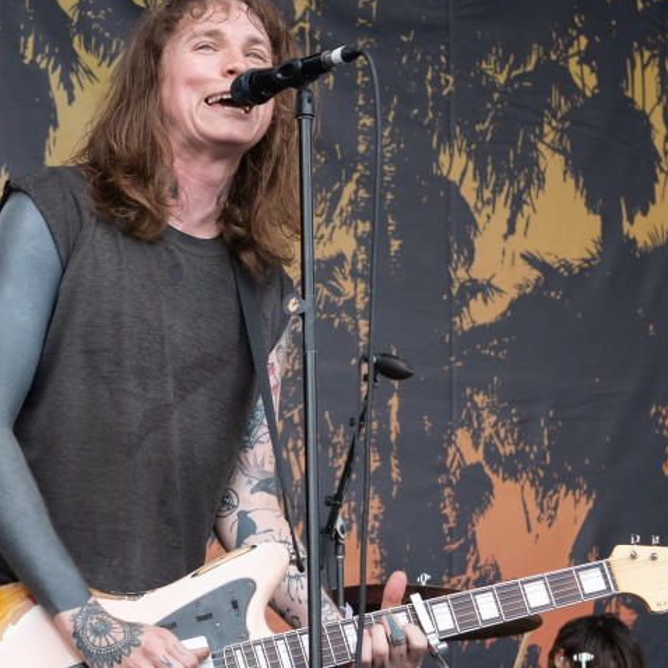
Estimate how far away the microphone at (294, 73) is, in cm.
275.4
